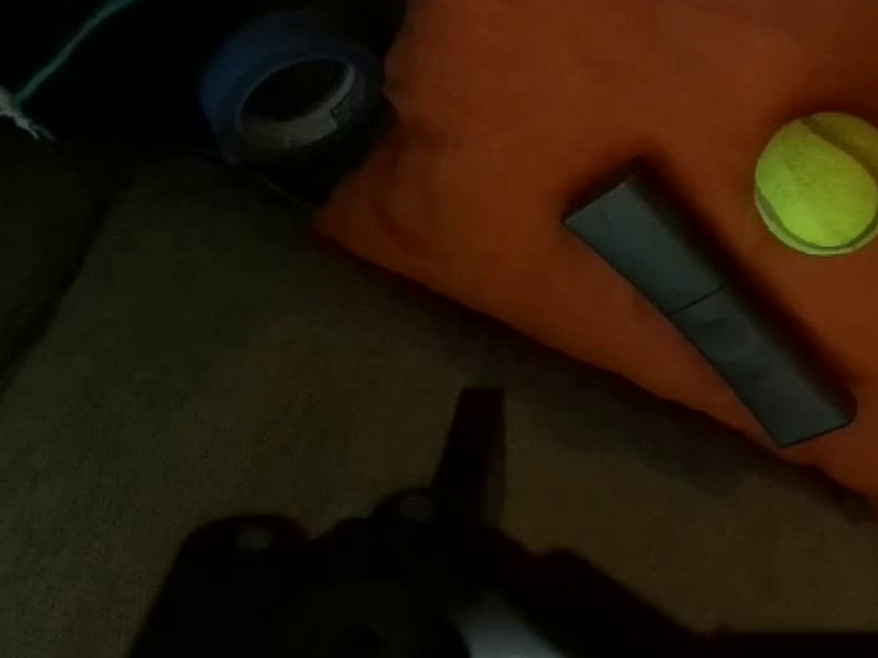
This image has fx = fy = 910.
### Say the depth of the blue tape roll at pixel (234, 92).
about 511mm

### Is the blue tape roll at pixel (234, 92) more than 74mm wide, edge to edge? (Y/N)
Y

